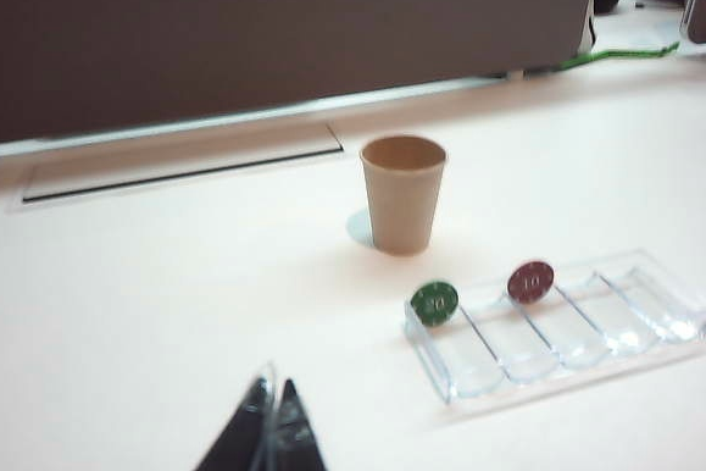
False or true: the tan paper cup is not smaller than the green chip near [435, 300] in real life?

True

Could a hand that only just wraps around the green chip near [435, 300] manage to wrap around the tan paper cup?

No

